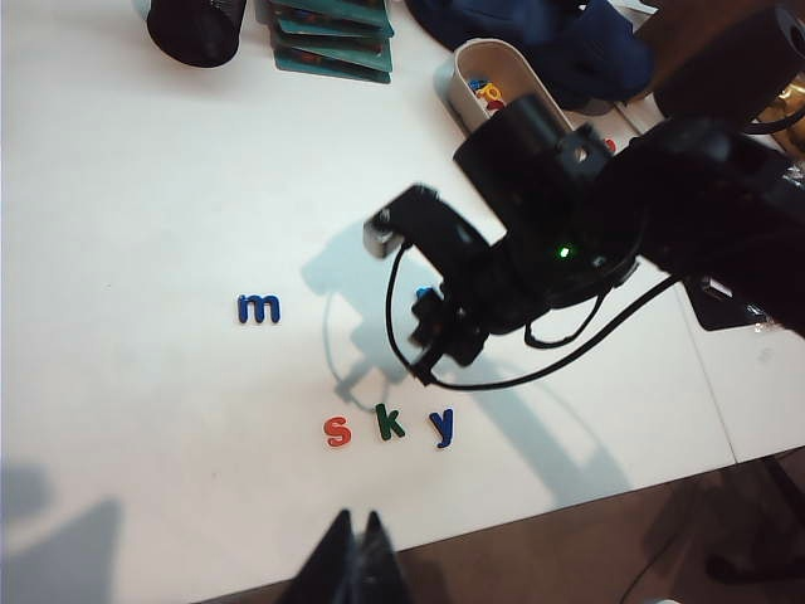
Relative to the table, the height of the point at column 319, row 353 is 0.0 centimeters.
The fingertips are 36.8 centimeters off the table.
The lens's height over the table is 46.5 centimeters.
